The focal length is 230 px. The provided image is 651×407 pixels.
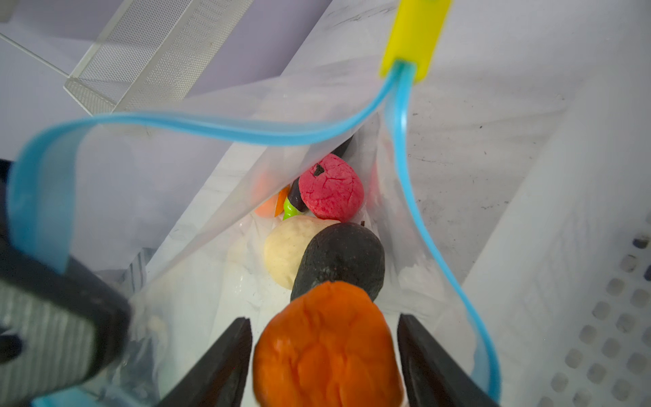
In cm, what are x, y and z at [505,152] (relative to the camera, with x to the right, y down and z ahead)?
(16.3, -3.7, 20.2)

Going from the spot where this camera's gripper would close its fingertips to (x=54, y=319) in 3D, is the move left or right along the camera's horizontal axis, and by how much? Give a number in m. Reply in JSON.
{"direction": "left", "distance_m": 0.060}

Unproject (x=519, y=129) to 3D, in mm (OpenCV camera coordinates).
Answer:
(177, -56, 204)

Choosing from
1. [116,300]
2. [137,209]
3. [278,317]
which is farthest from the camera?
[137,209]

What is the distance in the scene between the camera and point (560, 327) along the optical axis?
14.7 centimetres

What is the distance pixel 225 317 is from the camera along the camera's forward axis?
1.015 feet

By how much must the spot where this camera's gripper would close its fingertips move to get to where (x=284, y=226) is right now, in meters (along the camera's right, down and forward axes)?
(-0.034, -0.024, 0.122)

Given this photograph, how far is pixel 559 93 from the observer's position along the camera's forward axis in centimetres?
19.8

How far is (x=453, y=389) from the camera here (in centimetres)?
5.8

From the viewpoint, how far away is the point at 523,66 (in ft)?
0.73

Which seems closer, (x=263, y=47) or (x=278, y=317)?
(x=278, y=317)

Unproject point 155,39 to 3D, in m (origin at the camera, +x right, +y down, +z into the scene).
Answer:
(-0.262, -0.232, 0.360)

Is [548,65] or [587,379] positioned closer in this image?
[587,379]

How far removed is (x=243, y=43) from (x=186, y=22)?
0.21 meters

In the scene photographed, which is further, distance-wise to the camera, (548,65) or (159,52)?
(159,52)

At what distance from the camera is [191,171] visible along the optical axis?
0.51 meters

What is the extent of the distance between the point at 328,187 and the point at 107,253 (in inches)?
21.52

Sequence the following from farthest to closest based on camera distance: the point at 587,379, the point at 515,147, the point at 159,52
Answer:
the point at 159,52 → the point at 515,147 → the point at 587,379

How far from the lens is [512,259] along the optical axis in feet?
0.31

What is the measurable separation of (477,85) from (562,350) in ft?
0.73

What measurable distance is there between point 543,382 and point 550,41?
0.889ft

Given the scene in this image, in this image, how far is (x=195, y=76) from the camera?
13.09 inches

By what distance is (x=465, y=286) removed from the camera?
0.317 ft

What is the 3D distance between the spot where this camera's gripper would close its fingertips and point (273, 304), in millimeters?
200

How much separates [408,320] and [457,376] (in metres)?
0.03

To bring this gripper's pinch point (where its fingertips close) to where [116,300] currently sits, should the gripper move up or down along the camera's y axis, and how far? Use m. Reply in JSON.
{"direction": "up", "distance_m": 0.024}

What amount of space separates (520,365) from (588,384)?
0.03 m
